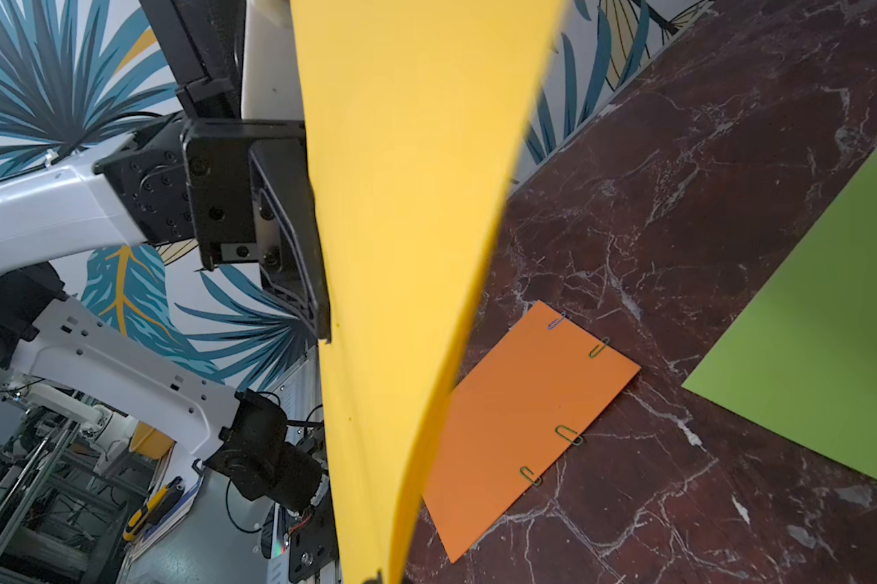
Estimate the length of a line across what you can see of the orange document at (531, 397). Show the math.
Real span ≈ 21.1 cm
Edges: (427, 507), (592, 335)
Apparent span = √((592 − 427)² + (507 − 335)²) = 238 px
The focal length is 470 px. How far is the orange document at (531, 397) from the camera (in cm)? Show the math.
Depth = focal length × real span / apparent span = 470 × 21.1 / 238 = 41.7 cm
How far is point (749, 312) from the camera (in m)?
0.327
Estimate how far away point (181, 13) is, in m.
0.228
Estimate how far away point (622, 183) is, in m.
0.500
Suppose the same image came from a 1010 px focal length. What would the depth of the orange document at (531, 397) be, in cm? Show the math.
Depth = focal length × real span / apparent span = 1010 × 21.1 / 238 = 89.5 cm
